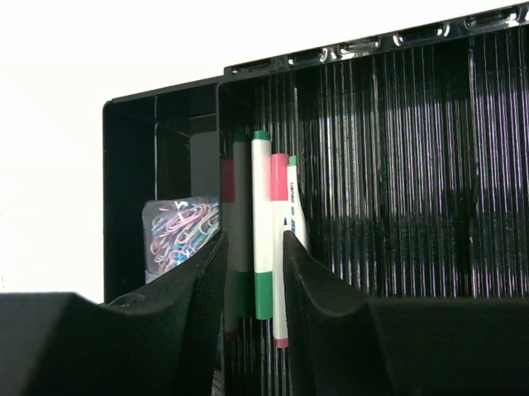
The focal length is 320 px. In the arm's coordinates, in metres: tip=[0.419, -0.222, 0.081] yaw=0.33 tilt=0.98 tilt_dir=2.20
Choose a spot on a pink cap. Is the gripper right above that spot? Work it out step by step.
Pink cap: at (279, 160)
Where the gripper would land: (296, 245)
Error right in the picture ≈ -0.008 m
Error up in the picture ≈ 0.054 m
Picture right, in the arm's axes = (cos(yaw), sin(yaw)) = (cos(0.33), sin(0.33)) = (0.946, 0.324)
Picture up, in the arm's axes = (-sin(yaw), cos(yaw)) = (-0.324, 0.946)
Move = error right × picture right + error up × picture up = -0.008 × (0.946, 0.324) + 0.054 × (-0.324, 0.946) = (-0.025, 0.048) m
New position = tip + move = (0.419, -0.222) + (-0.025, 0.048) = (0.394, -0.174) m
Distance to move = √((-0.025)² + 0.048²) = 0.054 m
Lined up (within 0.02 m)? 0.054 ≥ 0.02, so no
